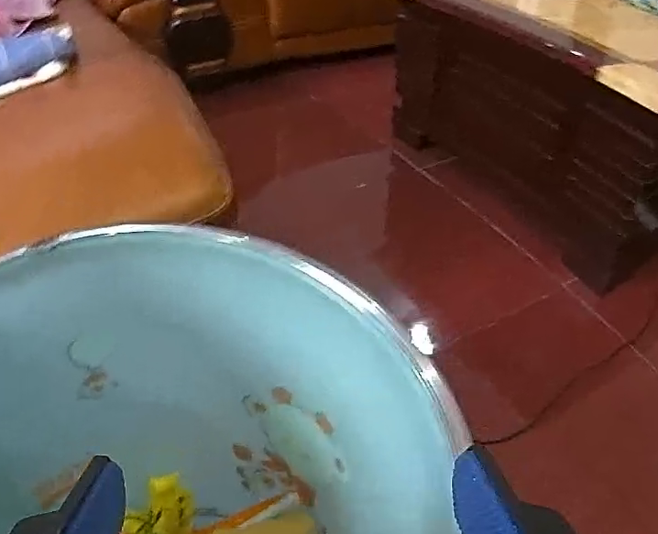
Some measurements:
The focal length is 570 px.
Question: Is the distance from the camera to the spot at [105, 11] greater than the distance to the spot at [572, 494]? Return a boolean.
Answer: True

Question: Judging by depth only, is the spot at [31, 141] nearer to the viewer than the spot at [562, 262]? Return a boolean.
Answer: True

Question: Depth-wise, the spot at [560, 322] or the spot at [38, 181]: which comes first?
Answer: The spot at [38, 181]

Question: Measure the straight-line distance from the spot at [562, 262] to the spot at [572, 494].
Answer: 0.538 m

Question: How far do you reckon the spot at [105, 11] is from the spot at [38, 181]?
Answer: 1.089 m

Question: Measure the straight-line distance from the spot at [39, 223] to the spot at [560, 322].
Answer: 0.896 m

